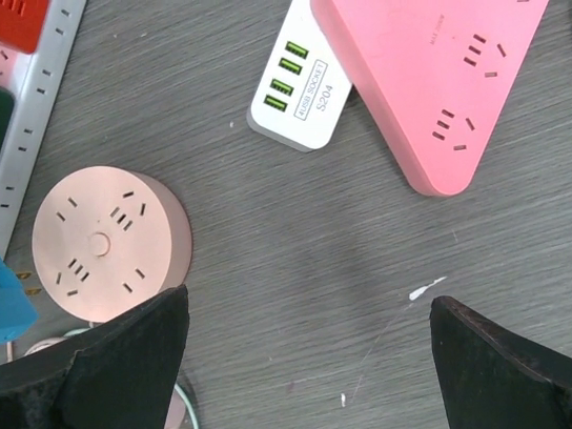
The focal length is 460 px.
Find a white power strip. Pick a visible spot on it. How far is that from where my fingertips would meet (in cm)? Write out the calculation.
Where the fingertips would meet: at (307, 305), depth ≈ 14.9 cm
White power strip: at (303, 89), depth ≈ 25.4 cm
Ahead = object depth - fingertip depth = 25.4 - 14.9 = 10.5 cm
Right of the fingertips ≈ -0.5 cm
Down from the fingertips ≈ -10.9 cm
Total distance = √(ahead² + right² + down²) = √(10.5² + (-0.5)² + (-10.9)²) = 15.1 cm
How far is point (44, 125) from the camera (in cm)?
32.0
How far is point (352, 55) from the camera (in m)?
0.234
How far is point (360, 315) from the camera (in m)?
0.290
